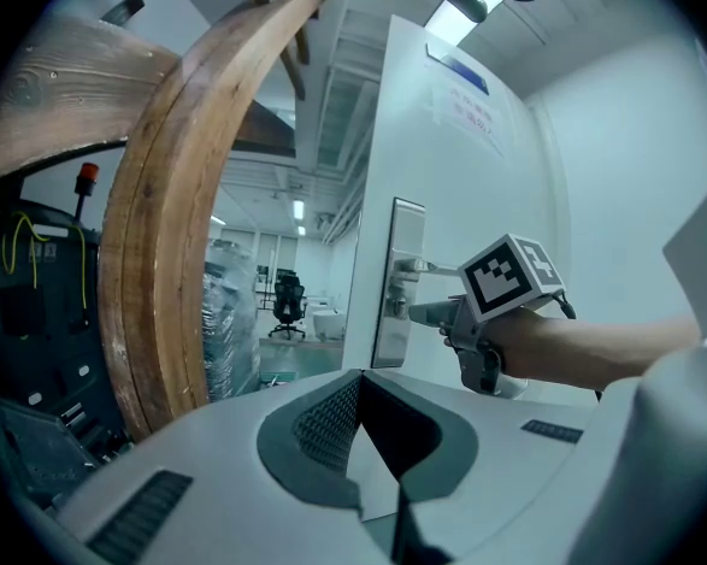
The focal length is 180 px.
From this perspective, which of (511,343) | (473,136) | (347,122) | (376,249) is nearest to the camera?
(511,343)

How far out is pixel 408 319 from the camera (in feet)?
1.089

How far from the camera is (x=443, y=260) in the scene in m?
0.353

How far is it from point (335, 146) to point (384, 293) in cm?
239.3

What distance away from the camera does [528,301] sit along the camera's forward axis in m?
0.118

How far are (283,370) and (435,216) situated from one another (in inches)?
83.54

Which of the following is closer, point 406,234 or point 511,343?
point 511,343

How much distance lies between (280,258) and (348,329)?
388.3 centimetres

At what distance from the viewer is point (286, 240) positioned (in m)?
3.761

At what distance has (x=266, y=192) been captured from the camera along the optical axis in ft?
10.094

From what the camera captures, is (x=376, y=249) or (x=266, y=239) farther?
(x=266, y=239)

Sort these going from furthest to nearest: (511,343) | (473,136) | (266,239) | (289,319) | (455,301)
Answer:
(266,239)
(289,319)
(473,136)
(455,301)
(511,343)

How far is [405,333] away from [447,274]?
13.4 cm

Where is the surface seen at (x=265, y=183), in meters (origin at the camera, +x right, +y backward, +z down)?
(-1.522, -2.754, -1.704)

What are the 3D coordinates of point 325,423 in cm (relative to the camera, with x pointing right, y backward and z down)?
(-1.3, -7.0, 6.4)

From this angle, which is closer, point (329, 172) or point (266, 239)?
point (329, 172)

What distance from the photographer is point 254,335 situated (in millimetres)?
1029

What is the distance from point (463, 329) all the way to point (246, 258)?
0.983 meters

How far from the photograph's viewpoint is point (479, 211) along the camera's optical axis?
37.6 cm

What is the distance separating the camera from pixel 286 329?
3207 millimetres

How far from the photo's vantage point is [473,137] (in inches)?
14.29

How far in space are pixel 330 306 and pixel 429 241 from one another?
12.366 feet

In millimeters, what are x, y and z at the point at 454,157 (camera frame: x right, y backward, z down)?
(239, -348, -300)
